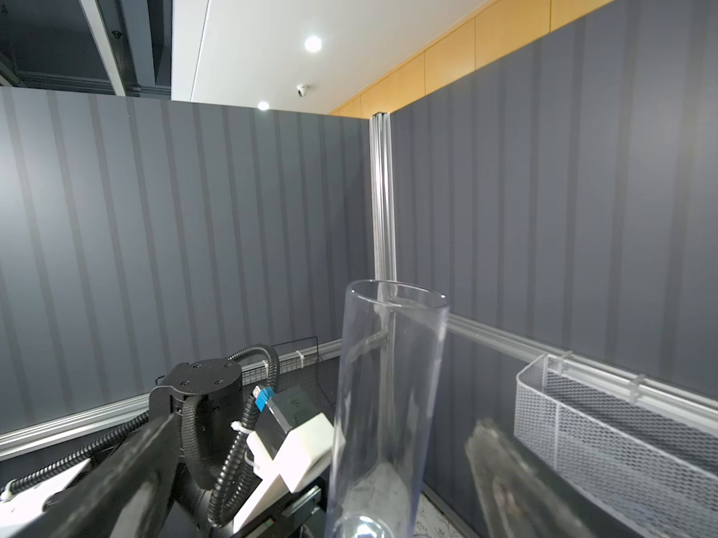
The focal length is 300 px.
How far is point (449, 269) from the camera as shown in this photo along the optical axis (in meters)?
0.72

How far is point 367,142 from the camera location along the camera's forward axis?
2.675 ft

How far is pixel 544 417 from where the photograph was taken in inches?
17.99

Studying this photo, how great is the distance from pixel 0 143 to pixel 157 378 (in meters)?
0.47

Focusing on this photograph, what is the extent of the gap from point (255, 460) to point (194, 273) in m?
0.52

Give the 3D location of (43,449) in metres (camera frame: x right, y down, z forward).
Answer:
(-0.579, 0.311, 0.496)

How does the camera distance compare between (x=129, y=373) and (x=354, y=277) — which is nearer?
(x=129, y=373)

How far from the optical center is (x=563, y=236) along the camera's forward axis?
0.52m

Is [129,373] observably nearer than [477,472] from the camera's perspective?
No

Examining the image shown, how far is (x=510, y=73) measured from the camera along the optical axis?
0.55 meters

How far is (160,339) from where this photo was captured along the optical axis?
0.59 metres

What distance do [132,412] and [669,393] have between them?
2.815 ft

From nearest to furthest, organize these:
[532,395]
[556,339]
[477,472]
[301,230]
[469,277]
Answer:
1. [477,472]
2. [532,395]
3. [556,339]
4. [469,277]
5. [301,230]

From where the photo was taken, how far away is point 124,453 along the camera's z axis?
69 mm

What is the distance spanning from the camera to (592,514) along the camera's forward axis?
0.07 metres

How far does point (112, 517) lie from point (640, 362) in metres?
0.60

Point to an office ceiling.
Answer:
(260, 45)

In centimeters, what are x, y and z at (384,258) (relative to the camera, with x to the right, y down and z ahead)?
(6.5, -2.8, 86.8)
